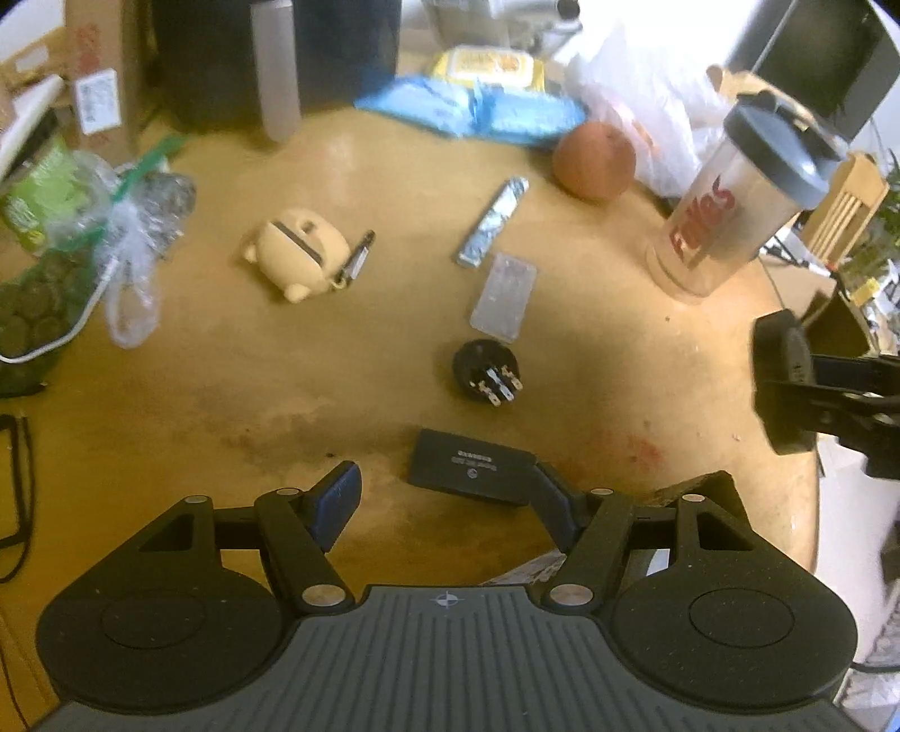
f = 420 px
Operator: If the silver stick packet at (492, 223) is to end up where the cream pig-shaped pouch is now, must it go right or left in the camera view?
Robot: left
Operator: If the cream pig-shaped pouch were shoved to the right across the picture, would it head toward the edge or the middle?
Robot: the middle
